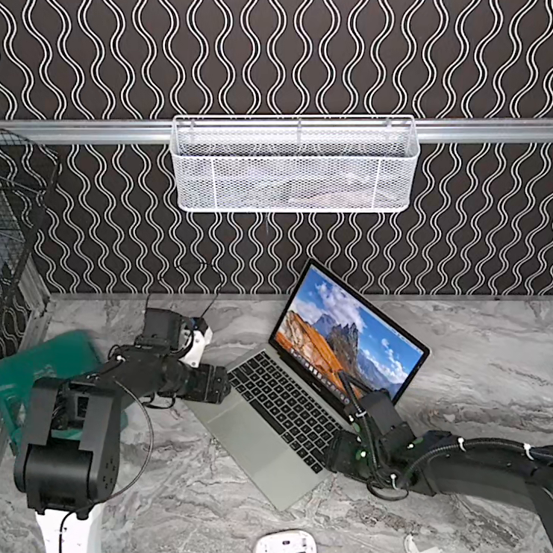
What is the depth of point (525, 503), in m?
0.546
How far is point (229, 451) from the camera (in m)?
0.991
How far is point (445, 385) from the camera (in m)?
1.085
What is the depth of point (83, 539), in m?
0.601
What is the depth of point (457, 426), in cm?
103.0
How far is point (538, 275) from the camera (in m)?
1.226
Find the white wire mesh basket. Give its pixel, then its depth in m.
(239, 163), 1.040 m
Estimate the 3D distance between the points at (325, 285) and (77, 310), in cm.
55.0
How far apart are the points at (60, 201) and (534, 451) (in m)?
0.947
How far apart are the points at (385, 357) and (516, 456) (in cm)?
40.1
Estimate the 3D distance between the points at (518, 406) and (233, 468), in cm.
54.6
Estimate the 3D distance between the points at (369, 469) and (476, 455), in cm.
20.4
